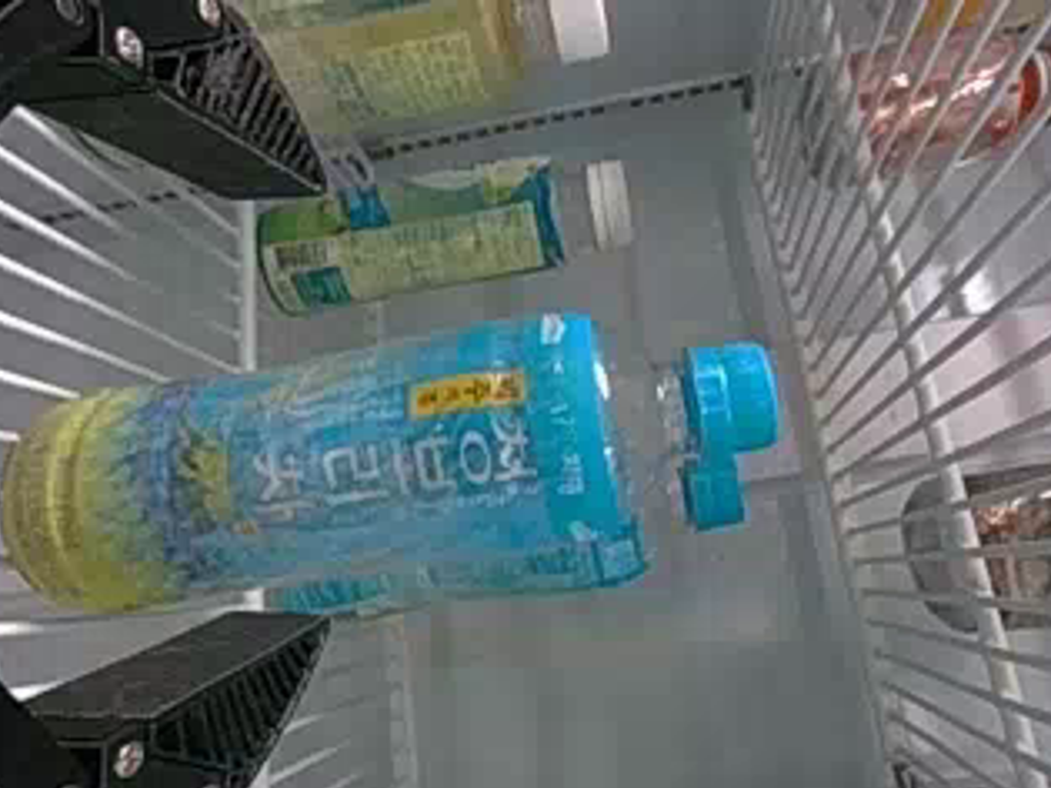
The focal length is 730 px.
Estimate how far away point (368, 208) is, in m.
0.340
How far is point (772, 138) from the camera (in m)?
0.452
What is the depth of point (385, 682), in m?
0.433
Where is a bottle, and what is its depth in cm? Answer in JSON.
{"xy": [462, 449], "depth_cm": 17.6}
